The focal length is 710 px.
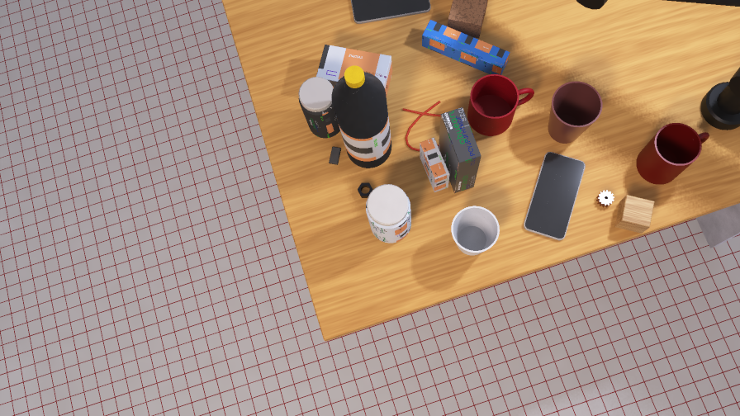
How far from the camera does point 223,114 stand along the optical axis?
2193mm

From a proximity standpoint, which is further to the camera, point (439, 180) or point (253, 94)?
point (253, 94)

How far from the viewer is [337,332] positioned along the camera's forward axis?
1274 millimetres

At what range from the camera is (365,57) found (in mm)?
1342

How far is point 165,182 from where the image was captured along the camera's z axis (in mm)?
2146

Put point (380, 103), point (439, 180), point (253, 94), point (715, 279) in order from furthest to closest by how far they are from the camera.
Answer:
point (715, 279) → point (253, 94) → point (439, 180) → point (380, 103)

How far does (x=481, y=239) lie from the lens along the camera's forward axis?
1.297 metres

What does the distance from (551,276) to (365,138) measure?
3.260 feet

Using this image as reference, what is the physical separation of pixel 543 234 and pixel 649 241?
854 millimetres

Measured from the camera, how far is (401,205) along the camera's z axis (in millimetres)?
1187

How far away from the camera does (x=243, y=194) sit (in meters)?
2.119

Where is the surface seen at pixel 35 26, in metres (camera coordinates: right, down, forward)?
(-1.096, -0.595, 2.324)

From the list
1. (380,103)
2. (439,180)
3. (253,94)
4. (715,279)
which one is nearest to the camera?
(380,103)

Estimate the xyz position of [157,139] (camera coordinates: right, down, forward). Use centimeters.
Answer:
(-65.7, -21.3, 218.7)

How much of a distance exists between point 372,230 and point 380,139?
6.80 inches

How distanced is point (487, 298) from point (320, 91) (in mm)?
964

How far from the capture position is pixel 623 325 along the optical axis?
194.0 centimetres

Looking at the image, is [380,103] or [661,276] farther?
[661,276]

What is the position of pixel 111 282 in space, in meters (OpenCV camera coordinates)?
(-0.756, 0.219, 2.075)

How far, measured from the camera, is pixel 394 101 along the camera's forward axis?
138.5 cm

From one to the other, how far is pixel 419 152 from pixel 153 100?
1187mm

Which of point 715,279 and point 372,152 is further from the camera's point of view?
point 715,279

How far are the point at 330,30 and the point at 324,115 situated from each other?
25.8 centimetres
